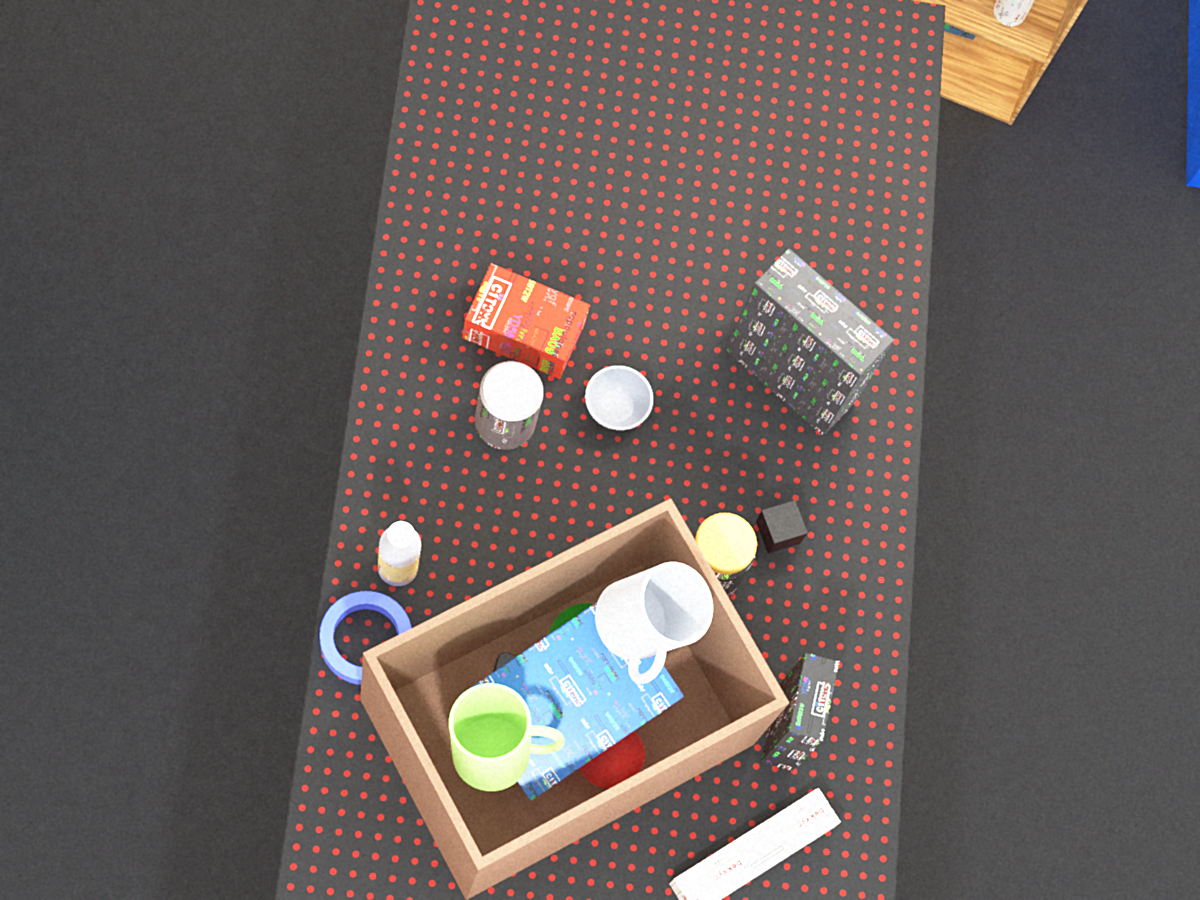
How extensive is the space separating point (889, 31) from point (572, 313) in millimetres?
621

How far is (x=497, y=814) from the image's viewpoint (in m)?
2.578

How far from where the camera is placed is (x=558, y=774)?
2493 millimetres

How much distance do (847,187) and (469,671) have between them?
2.634 ft

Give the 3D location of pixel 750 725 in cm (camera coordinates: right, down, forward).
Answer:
(16.2, 29.7, 243.7)

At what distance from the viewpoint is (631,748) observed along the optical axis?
2545 mm

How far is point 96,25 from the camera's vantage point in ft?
12.024

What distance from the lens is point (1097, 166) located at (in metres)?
3.789

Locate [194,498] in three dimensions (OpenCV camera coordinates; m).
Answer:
(-0.614, 0.073, 3.423)

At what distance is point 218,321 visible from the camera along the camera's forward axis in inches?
138.61

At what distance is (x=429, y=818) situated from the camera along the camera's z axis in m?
2.516

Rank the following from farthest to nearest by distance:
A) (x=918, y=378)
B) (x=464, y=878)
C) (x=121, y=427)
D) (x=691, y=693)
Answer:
(x=121, y=427)
(x=918, y=378)
(x=691, y=693)
(x=464, y=878)

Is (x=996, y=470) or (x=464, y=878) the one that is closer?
(x=464, y=878)

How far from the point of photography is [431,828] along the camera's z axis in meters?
2.540

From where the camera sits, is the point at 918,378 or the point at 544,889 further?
the point at 918,378

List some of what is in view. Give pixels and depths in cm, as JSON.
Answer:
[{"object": "can", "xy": [508, 405], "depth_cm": 262.9}]

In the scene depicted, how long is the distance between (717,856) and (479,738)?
0.312m

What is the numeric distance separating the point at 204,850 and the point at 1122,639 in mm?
1435
